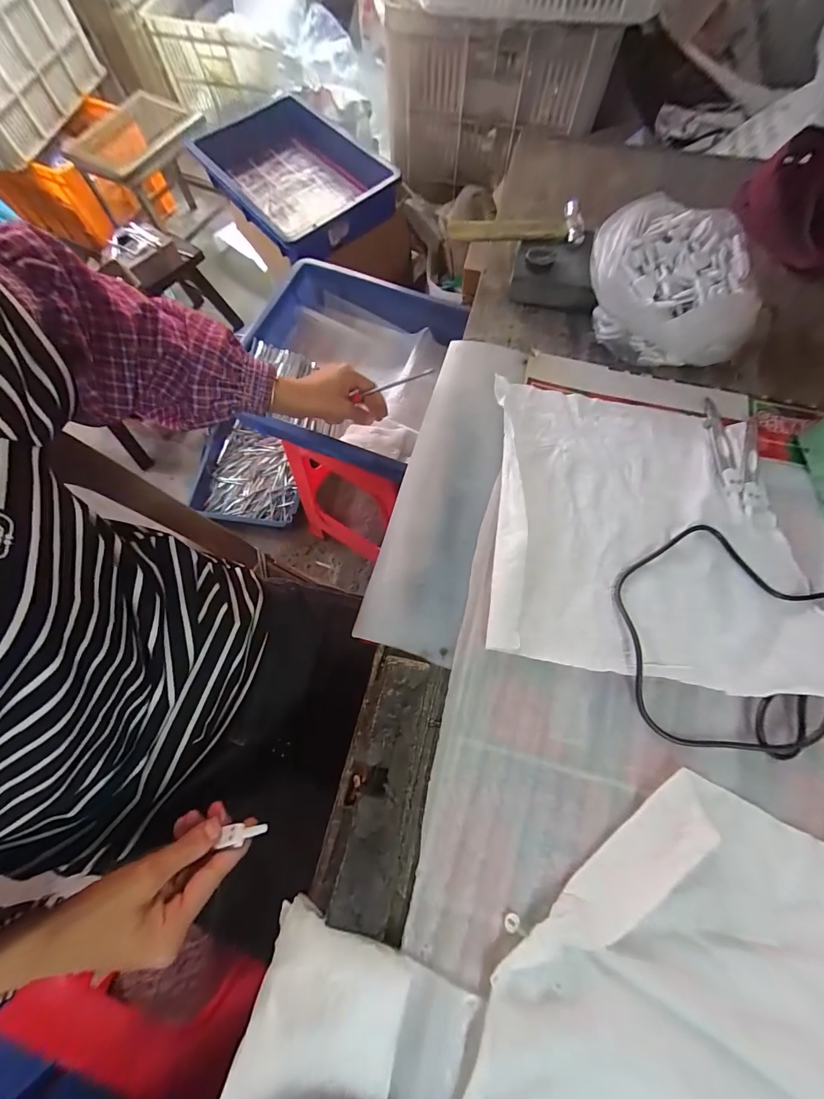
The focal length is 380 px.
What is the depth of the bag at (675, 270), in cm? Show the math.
Opposite edges: (662, 193), (662, 365)
Real size ≈ 18.9 cm
Apparent size = 365 - 193 = 172 px
Distance from the camera = focal length * real size / apparent size = 380 * 18.9 / 172 = 41.8 cm
